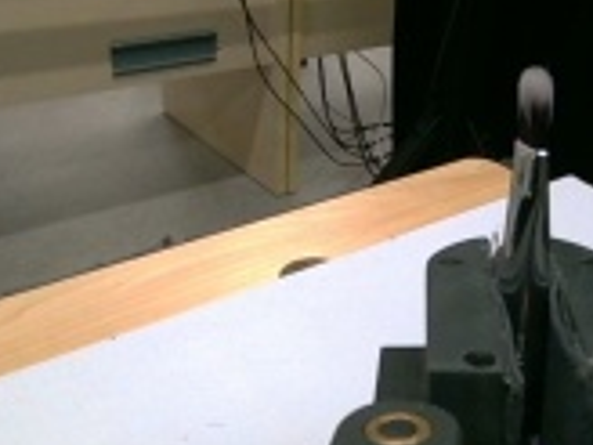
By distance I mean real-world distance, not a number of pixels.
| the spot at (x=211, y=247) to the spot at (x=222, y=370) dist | 16 cm |
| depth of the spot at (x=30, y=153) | 203 cm |
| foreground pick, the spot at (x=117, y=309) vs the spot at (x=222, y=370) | The spot at (x=222, y=370) |
